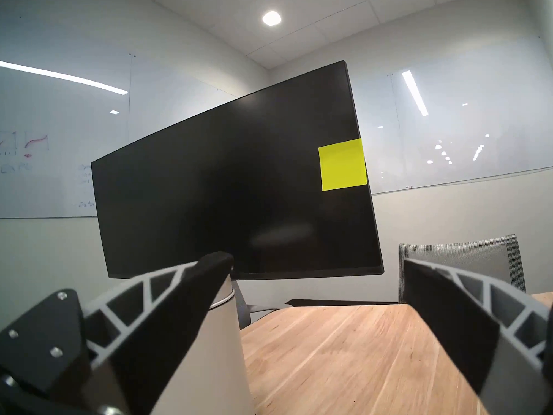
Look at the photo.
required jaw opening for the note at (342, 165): 0.075 m
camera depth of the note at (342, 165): 0.439 m
